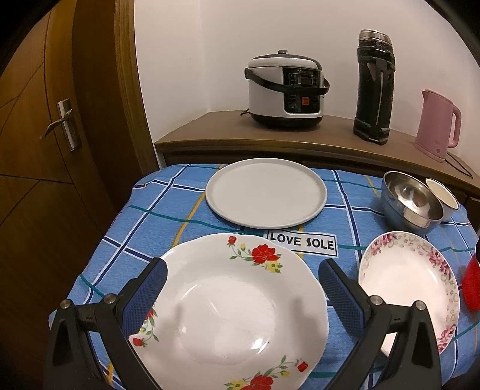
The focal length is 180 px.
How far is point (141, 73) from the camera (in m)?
0.314
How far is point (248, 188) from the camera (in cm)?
31.4
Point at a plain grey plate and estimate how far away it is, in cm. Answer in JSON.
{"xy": [266, 192], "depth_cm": 30.3}
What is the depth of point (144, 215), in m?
0.275
